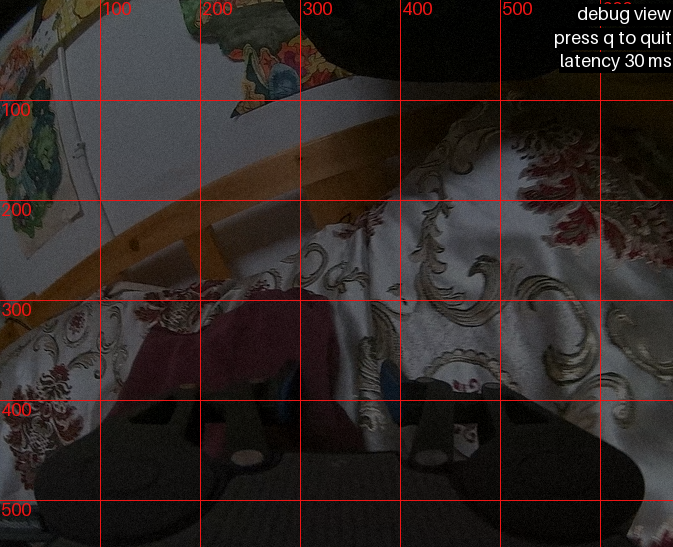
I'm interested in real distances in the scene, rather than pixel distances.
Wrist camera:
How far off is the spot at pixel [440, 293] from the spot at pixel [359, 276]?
7.8 centimeters

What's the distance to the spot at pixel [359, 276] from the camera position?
27.7 centimeters

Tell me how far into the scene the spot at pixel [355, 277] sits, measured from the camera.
27.8 centimeters

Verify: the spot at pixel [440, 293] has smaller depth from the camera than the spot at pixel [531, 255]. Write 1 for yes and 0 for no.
0

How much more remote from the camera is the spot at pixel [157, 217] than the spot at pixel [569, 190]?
21.9 centimeters

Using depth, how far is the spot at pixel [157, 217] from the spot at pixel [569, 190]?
49.1 centimeters

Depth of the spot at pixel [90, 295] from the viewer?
43.2 centimeters

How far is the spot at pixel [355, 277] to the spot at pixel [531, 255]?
15.1 centimeters

